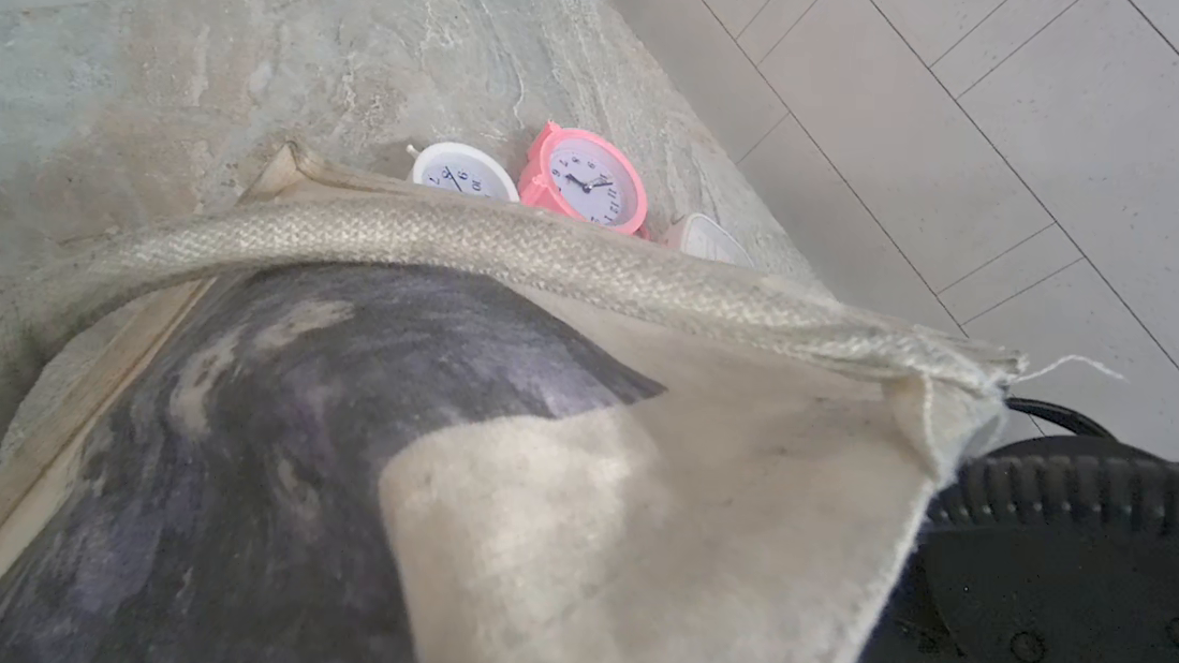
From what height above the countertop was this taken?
The camera is at 409 mm.
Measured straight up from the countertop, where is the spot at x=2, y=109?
Its height is 0 mm.
